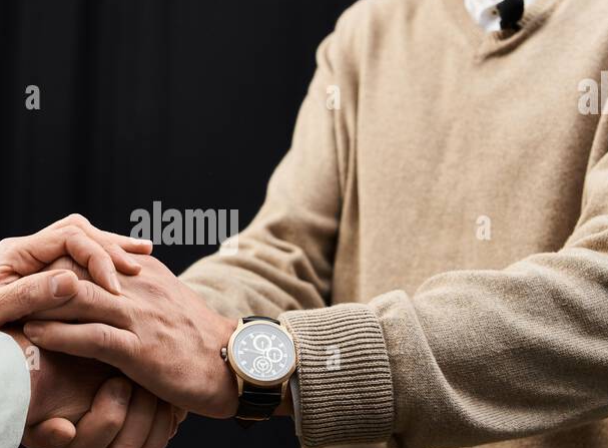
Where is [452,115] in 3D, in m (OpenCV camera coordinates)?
(0.18, -0.13, 1.35)

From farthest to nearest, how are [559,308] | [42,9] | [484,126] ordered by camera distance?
[42,9] → [484,126] → [559,308]

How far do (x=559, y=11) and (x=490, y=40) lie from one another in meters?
0.09

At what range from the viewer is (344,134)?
1.49 meters

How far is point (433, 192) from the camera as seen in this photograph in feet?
4.38

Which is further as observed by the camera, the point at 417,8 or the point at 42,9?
the point at 42,9

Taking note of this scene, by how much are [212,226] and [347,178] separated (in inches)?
90.0

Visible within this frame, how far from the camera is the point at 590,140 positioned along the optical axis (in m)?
1.25

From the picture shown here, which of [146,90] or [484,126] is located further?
[146,90]

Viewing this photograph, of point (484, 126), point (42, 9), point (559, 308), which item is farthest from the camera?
point (42, 9)

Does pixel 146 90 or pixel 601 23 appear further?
pixel 146 90

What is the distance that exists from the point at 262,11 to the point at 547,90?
2.75 m

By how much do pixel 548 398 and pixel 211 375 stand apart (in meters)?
0.35

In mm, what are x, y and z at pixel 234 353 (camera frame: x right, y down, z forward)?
(-73, 137, 1135)

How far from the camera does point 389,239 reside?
1.36 meters

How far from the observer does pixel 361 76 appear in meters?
1.48

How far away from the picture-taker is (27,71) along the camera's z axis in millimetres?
3722

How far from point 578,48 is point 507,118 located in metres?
0.11

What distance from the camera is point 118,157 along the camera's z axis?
389cm

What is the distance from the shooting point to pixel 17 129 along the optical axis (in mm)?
3781

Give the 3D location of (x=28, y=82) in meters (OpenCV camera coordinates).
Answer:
(-0.97, -0.50, 3.72)

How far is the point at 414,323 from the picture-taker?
1068 millimetres

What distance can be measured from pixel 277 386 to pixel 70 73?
292 centimetres
